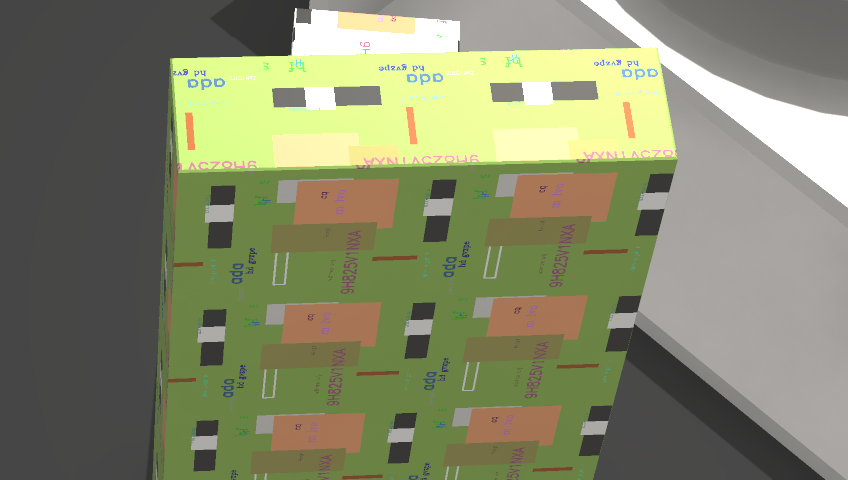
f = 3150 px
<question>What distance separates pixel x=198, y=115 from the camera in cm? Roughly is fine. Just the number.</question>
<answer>114</answer>
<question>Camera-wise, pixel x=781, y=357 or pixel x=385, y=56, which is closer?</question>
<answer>pixel x=385, y=56</answer>
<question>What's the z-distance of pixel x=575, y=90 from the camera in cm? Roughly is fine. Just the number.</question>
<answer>116</answer>
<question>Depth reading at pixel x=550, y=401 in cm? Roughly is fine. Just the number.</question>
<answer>128</answer>
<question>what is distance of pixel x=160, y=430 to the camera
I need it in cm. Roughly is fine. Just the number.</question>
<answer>131</answer>
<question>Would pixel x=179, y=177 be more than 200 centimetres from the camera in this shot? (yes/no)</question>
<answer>No.</answer>
